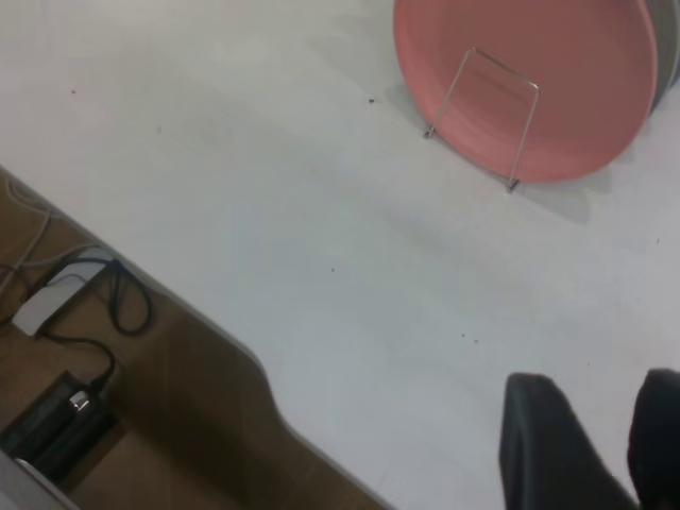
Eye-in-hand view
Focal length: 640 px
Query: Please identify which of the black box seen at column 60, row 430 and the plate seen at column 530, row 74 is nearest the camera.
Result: Closer: the plate
